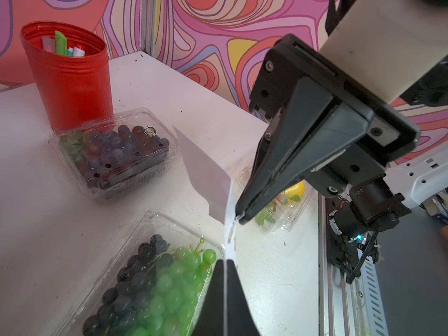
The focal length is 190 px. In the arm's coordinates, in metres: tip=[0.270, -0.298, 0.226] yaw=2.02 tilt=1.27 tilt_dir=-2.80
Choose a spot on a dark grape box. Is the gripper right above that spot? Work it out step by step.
Dark grape box: at (144, 295)
Where the gripper would land: (174, 320)
Error right in the picture ≈ -0.036 m
Error up in the picture ≈ 0.019 m
Picture right, in the arm's axes = (cos(yaw), sin(yaw)) = (cos(2.02), sin(2.02)) = (-0.434, 0.901)
Picture up, in the arm's axes = (-sin(yaw), cos(yaw)) = (-0.901, -0.434)
Move = error right × picture right + error up × picture up = -0.036 × (-0.434, 0.901) + 0.019 × (-0.901, -0.434) = (-0.001, -0.041) m
Target = tip + move = (0.270, -0.298) + (-0.001, -0.041) = (0.269, -0.339) m
Length of the move = √((-0.001)² + (-0.041)²) = 0.041 m
Lined up (within 0.02 m)? 0.041 ≥ 0.02, so no
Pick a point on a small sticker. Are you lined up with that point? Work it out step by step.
Small sticker: at (148, 130)
Where the gripper would land: (174, 320)
Error right in the picture ≈ -0.097 m
Error up in the picture ≈ 0.252 m
Picture right, in the arm's axes = (cos(yaw), sin(yaw)) = (cos(2.02), sin(2.02)) = (-0.434, 0.901)
Picture up, in the arm's axes = (-sin(yaw), cos(yaw)) = (-0.901, -0.434)
Move = error right × picture right + error up × picture up = -0.097 × (-0.434, 0.901) + 0.252 × (-0.901, -0.434) = (-0.185, -0.197) m
Target = tip + move = (0.270, -0.298) + (-0.185, -0.197) = (0.085, -0.495) m
Length of the move = √((-0.185)² + (-0.197)²) = 0.270 m
Lined up (within 0.02 m)? 0.270 ≥ 0.02, so no
